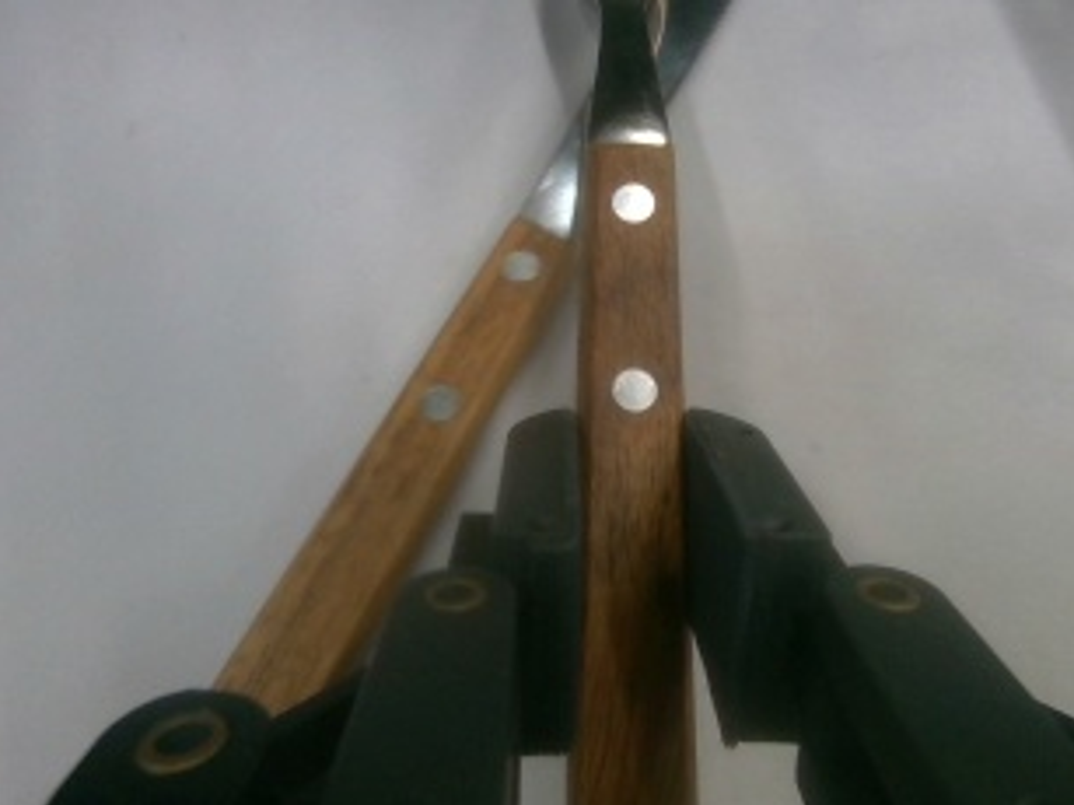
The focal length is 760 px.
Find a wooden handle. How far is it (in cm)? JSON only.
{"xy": [299, 652], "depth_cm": 10.7}
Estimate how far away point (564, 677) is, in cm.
7.0
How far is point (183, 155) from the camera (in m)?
0.140
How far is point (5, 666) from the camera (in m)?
0.115
